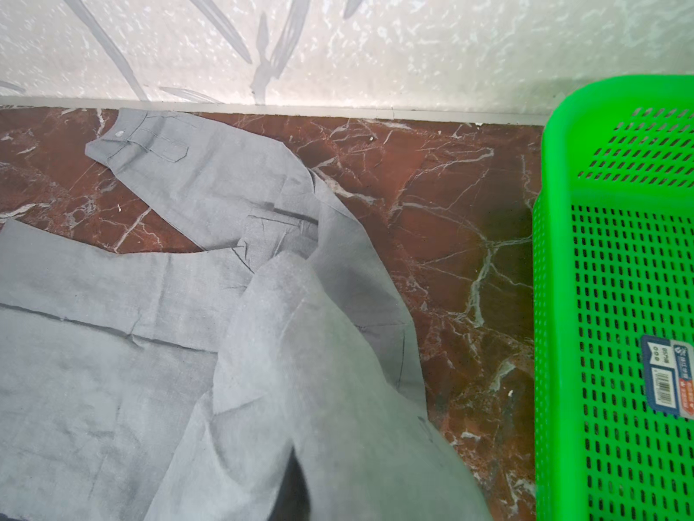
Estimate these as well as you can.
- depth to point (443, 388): 27.0 cm
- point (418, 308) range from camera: 29.5 cm
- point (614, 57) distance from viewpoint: 33.1 cm
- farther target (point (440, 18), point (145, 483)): Point (440, 18)
